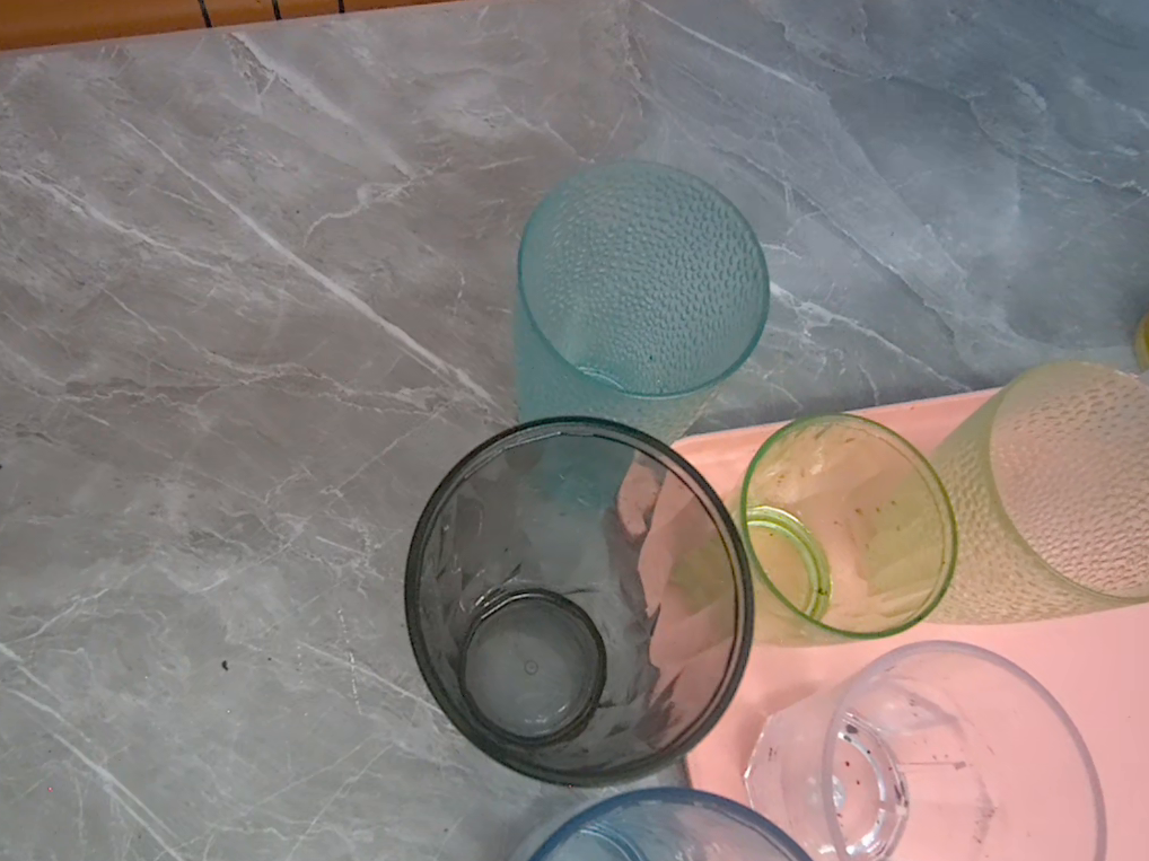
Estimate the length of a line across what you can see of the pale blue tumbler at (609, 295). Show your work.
Physical size: about 7.7 cm
Endpoints: (517, 282), (766, 317)
Size in pixels = sqrt((766 - 517)^2 + (317 - 282)^2) = 251 px
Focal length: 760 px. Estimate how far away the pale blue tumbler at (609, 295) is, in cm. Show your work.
Depth = focal length * physical size / size in pixels = 760 * 7.7 / 251 = 23.3 cm
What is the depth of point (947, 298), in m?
0.378
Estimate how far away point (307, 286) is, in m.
0.353
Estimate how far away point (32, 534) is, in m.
0.311
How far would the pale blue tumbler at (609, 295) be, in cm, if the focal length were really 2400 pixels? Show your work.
Depth = focal length * physical size / size in pixels = 2400 * 7.7 / 251 = 73.6 cm
